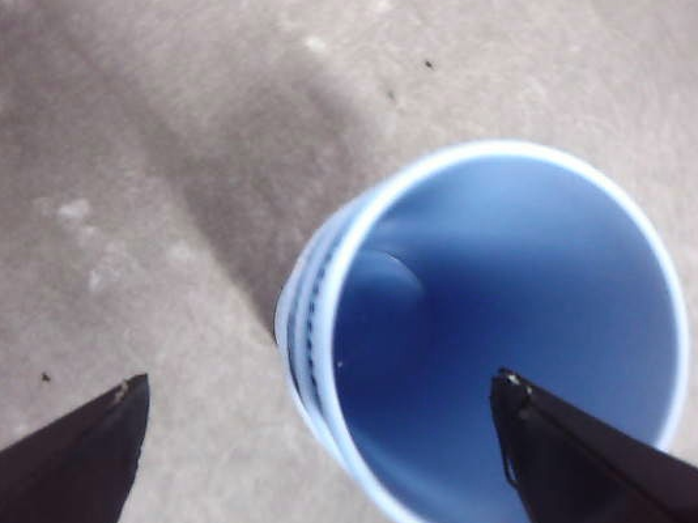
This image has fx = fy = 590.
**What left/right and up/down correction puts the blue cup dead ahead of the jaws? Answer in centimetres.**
Right 5.3 centimetres, up 1.2 centimetres.

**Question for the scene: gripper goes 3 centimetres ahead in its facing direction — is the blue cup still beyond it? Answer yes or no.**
Yes.

